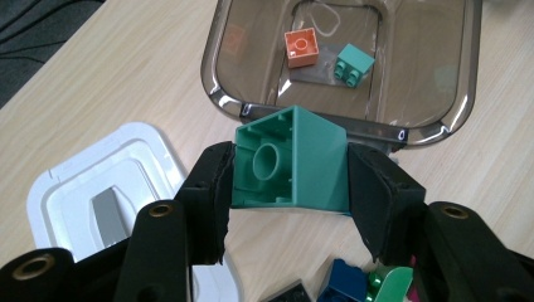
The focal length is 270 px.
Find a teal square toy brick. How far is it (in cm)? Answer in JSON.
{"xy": [354, 62], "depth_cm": 26.6}
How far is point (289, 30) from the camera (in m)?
0.32
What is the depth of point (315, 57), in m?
0.29
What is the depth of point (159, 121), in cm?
31.5
